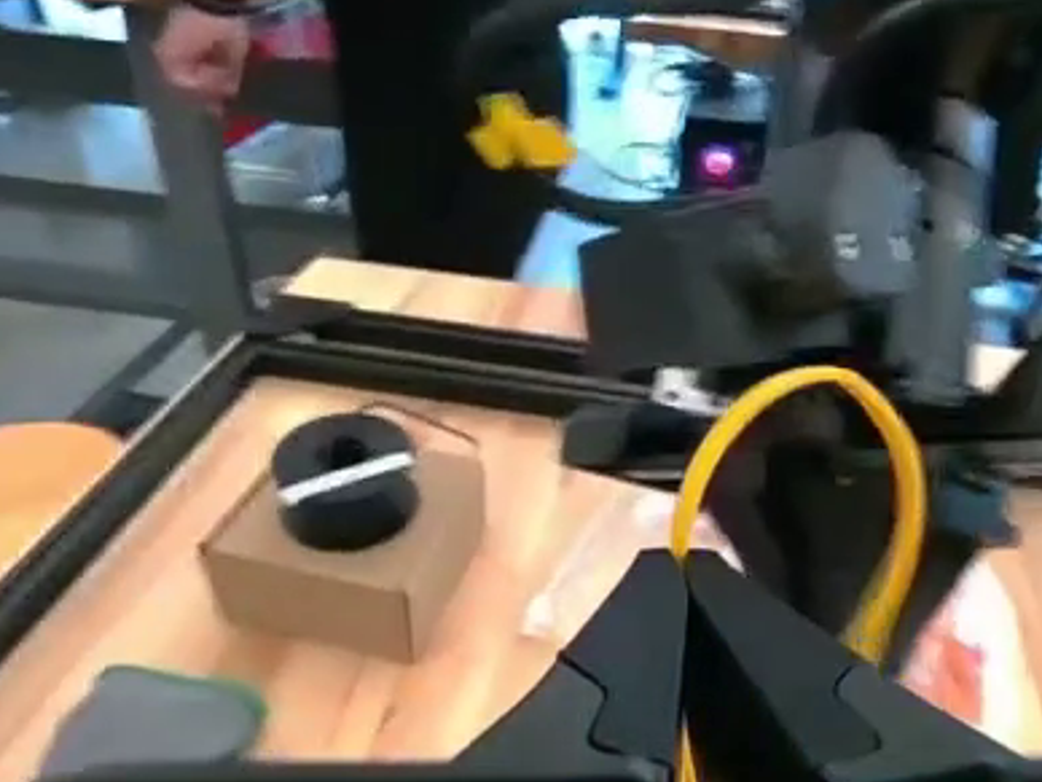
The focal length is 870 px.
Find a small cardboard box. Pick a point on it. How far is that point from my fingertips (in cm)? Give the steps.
Where the fingertips would meet: pixel (685, 597), depth ≈ 11.0 cm
Small cardboard box: pixel (358, 600), depth ≈ 40.2 cm
Forward = object depth - fingertip depth = 40.2 - 11.0 = 29.2 cm
Right of the fingertips ≈ -12.4 cm
Down from the fingertips ≈ 5.3 cm
Total distance = √(forward² + right² + down²) = √(29.2² + (-12.4)² + 5.3²) = 32.2 cm
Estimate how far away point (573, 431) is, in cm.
27.0
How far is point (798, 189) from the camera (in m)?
0.164
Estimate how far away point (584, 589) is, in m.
0.465
